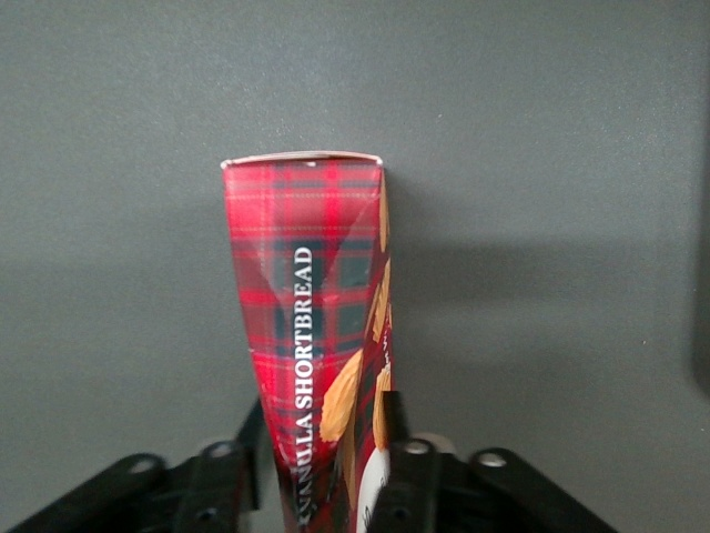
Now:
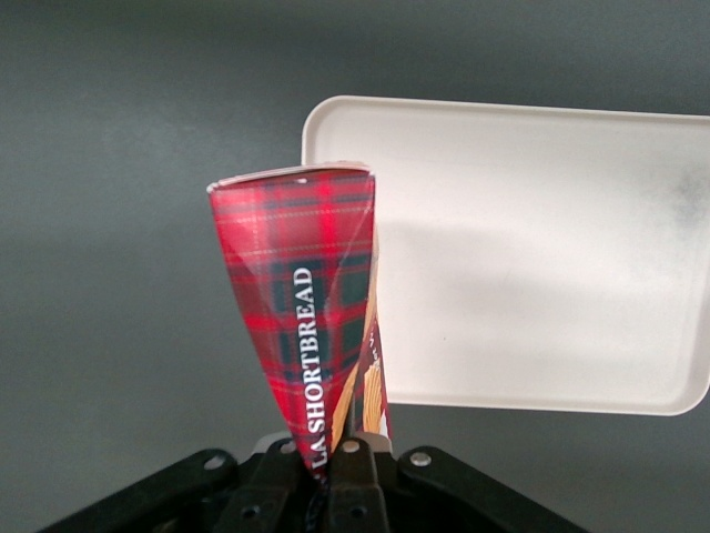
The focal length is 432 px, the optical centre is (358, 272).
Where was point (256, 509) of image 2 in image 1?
on the gripper
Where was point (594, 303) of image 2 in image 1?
out of view
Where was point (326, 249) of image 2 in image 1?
moved
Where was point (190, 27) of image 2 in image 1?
out of view
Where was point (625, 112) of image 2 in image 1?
out of view
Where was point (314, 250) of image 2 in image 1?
moved
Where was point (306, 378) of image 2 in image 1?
moved
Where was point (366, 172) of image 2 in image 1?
moved
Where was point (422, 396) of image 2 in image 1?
out of view
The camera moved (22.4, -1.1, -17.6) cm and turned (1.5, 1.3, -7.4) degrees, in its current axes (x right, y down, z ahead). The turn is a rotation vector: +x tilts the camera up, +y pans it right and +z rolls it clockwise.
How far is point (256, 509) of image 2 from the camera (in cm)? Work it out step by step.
Match in image 1: it moves with the camera, so can't triangulate
Depth ≈ 8.5 cm
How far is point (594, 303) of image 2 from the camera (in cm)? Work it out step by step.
Match in image 1: out of view, so can't triangulate
Depth ≈ 38.2 cm
